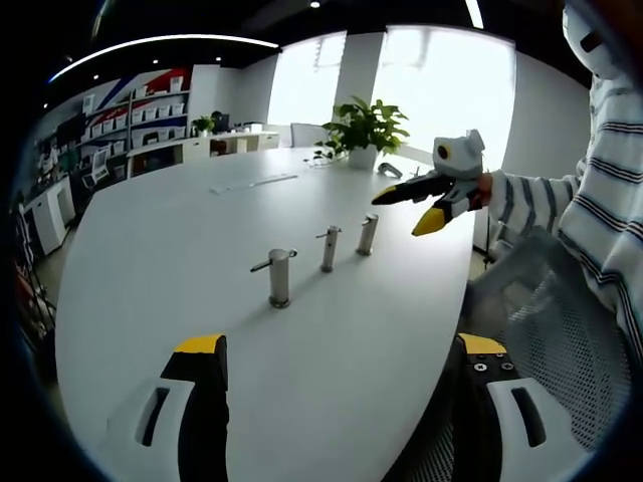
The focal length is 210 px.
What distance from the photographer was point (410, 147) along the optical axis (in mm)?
2346

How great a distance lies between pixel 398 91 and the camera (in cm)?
212.6

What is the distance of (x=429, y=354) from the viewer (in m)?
0.192

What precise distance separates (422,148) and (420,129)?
9.77 inches

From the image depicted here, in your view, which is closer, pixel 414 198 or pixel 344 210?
pixel 414 198

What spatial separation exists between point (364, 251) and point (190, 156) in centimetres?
284.6

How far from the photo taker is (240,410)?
0.390 feet

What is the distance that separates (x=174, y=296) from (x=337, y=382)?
0.207 m

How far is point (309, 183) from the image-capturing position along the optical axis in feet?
2.068

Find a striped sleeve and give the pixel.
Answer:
(543,201)

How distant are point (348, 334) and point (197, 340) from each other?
153mm

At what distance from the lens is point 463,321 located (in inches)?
10.70

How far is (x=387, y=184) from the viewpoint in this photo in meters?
0.784

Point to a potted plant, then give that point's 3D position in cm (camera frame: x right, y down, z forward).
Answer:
(367,126), at (13.7, -55.1, 86.1)

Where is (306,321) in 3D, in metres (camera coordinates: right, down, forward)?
(-0.032, 0.080, 0.214)

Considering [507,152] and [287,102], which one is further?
[287,102]

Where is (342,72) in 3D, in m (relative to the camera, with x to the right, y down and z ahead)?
(0.068, -2.532, 2.353)

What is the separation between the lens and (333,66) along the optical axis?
2496 mm

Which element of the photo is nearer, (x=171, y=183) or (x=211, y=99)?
(x=171, y=183)
